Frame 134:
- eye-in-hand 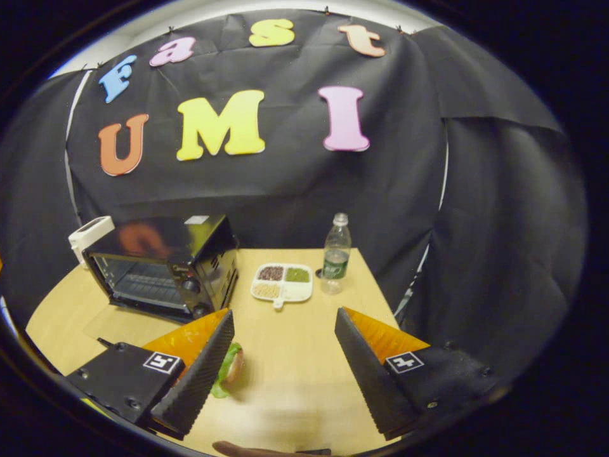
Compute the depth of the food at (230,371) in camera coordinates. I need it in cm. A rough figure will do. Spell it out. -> twenty-two centimetres
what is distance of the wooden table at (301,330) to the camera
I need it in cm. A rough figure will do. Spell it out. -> thirty-eight centimetres
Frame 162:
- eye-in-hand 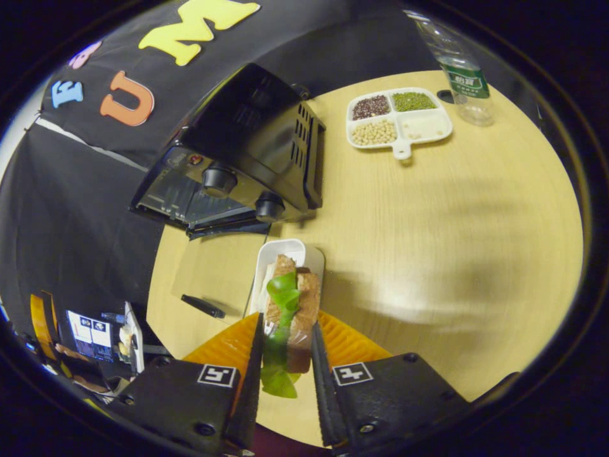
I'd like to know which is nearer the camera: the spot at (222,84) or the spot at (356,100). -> the spot at (222,84)
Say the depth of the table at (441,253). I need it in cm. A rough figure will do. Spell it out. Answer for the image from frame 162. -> sixteen centimetres
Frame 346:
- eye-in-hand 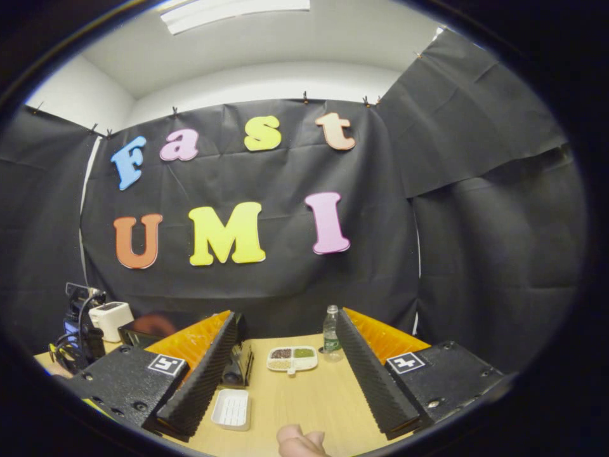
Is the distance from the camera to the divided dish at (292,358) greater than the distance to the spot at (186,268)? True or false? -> false
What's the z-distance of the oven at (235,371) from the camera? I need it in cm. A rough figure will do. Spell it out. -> thirty-six centimetres
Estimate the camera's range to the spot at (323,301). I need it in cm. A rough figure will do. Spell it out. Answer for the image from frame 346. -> eighty-seven centimetres
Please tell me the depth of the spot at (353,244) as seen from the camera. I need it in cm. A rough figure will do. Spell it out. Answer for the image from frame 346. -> ninety-two centimetres
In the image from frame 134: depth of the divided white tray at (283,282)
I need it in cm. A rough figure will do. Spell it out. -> fifty-two centimetres
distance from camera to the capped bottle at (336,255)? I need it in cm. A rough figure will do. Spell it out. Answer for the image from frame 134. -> forty-five centimetres
